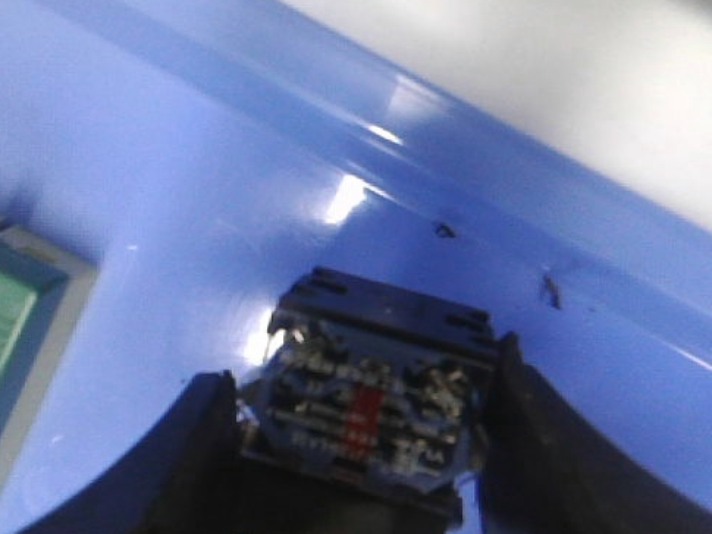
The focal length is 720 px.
### Need depth of the surface at x=601, y=344 from the camera. Use a full sentence.
In this image, the depth of the surface at x=601, y=344 is roughly 6.9 inches.

### From the camera, how far is the surface at x=47, y=206? Use a full sentence.
The range from the camera to the surface at x=47, y=206 is 7.1 inches.

### From the viewpoint of this shot, is the surface at x=160, y=140 under 10 inches away? True or false?
True.

### I need the actual distance from the surface at x=47, y=206 to the surface at x=31, y=248, not the on-screen one. Use a full sentence.
A string stretched from the surface at x=47, y=206 to the surface at x=31, y=248 would measure 0.5 inches.

### Give me the direct distance from the surface at x=160, y=140 to the surface at x=604, y=77. Use a full sentence.
The direct distance between the surface at x=160, y=140 and the surface at x=604, y=77 works out to 4.2 inches.

### Is the surface at x=31, y=248 at less than 10 inches from the camera? True or false?
True.

### At what distance from the camera does the surface at x=589, y=492 appear? Use a full sentence.
The camera's distance to the surface at x=589, y=492 comes out to 3.2 inches.

### Distance between the surface at x=463, y=33 and the surface at x=601, y=344 please
Use a full sentence.
The direct distance between the surface at x=463, y=33 and the surface at x=601, y=344 works out to 3.2 inches.

